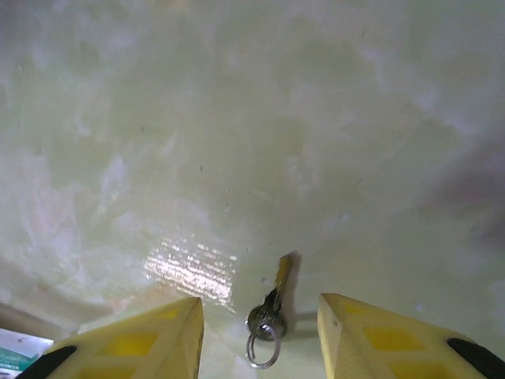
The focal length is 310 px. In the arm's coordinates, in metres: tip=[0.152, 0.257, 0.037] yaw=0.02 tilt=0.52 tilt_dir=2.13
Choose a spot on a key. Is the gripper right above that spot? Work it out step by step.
Key: pixel (276, 294)
Where the gripper would land: (278, 285)
Offset right in the picture ~ -0.001 m
Offset up in the picture ~ -0.003 m
Picture right, in the arm's axes = (cos(yaw), sin(yaw)) = (cos(0.02), sin(0.02)) = (1.000, 0.020)
Picture up, in the arm's axes = (-sin(yaw), cos(yaw)) = (-0.020, 1.000)
Move = offset right * picture right + offset up * picture up = -0.001 * (1.000, 0.020) + (-0.003) * (-0.020, 1.000) = (-0.001, -0.003) m
Goal = tip + move = (0.152, 0.257) + (-0.001, -0.003) = (0.151, 0.254) m
Length of the move = sqrt((-0.001)**2 + (-0.003)**2) = 0.003 m
Lined up (within 0.02 m)? 0.003 < 0.02, so yes
